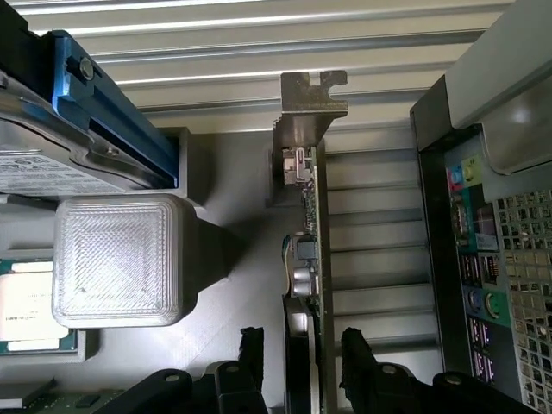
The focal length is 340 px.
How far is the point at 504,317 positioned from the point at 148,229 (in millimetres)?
170

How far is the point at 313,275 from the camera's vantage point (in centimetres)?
13.2

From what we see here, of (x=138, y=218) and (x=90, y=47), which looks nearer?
(x=138, y=218)

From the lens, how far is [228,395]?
0.285 ft

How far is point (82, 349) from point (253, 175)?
0.14 metres

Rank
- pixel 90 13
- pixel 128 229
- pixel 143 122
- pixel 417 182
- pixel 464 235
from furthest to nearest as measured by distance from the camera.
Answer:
pixel 90 13 > pixel 417 182 > pixel 464 235 > pixel 143 122 > pixel 128 229

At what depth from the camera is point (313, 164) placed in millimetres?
135

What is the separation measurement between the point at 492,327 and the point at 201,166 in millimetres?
181

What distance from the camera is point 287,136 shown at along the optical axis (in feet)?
0.39

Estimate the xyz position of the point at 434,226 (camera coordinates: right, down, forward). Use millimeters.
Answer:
(94, 9, 199)

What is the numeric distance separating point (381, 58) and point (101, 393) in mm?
277

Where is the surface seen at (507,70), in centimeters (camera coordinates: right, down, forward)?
(8.8, -5.3, 12.7)

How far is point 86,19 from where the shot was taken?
235mm

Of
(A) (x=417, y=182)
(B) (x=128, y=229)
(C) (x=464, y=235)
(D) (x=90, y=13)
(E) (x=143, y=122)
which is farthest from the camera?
(D) (x=90, y=13)

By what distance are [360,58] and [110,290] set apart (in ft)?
0.72

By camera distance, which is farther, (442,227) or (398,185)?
(398,185)

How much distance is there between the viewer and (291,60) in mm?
231

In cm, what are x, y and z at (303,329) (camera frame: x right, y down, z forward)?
(1.1, 4.7, 13.3)

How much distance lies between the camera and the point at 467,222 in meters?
0.18

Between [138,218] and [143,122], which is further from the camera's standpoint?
[143,122]

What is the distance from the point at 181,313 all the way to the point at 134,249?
1.7cm

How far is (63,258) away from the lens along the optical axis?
0.234 feet

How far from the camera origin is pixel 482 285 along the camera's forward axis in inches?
6.91
